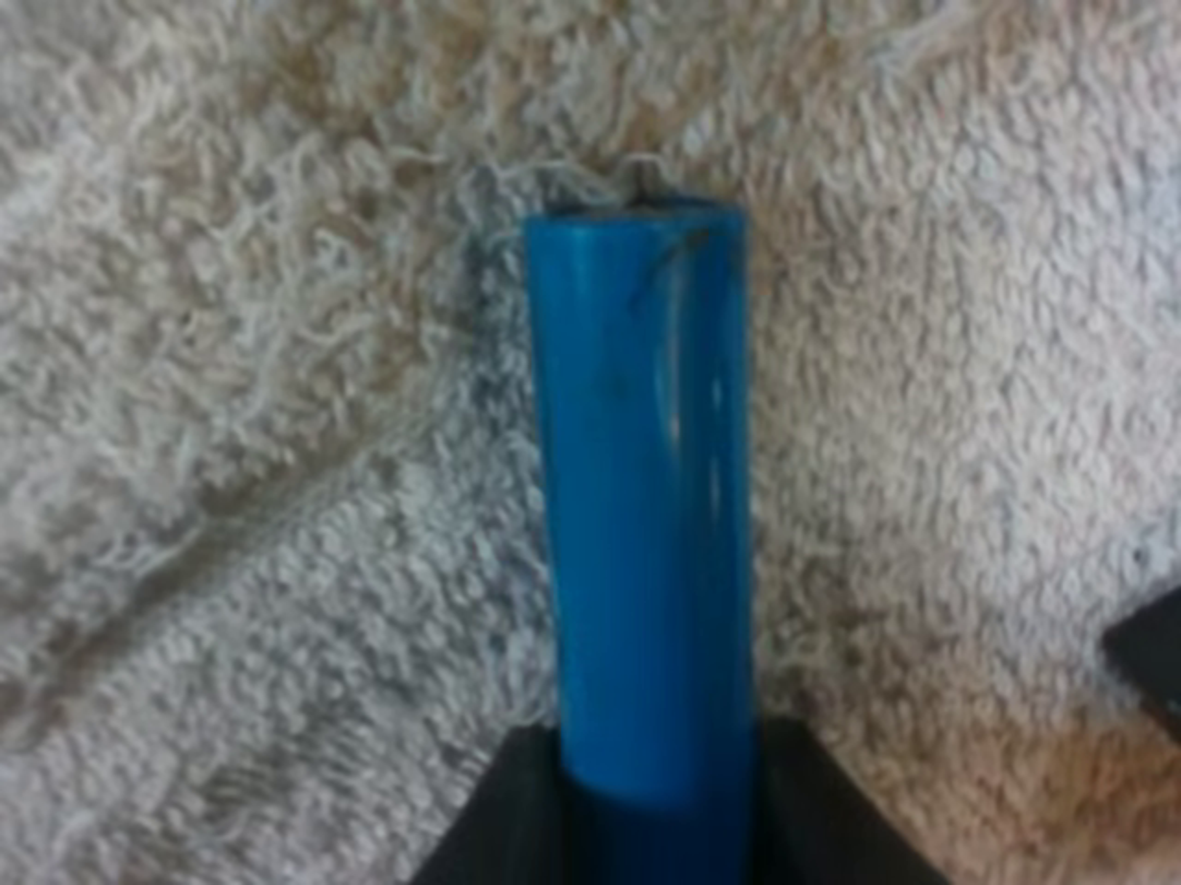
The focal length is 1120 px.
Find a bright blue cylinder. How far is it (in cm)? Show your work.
Location: (646, 519)
Edges: (548, 544), (747, 539)
Apparent size = sqrt((747 - 548)^2 + (544 - 539)^2) = 199 px
Real size ≈ 1.5 cm
Distance from the camera = focal length * real size / apparent size = 1120 * 1.5 / 199 = 8.4 cm
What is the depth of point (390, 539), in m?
0.109
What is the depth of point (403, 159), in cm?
9.7
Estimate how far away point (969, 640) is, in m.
0.113
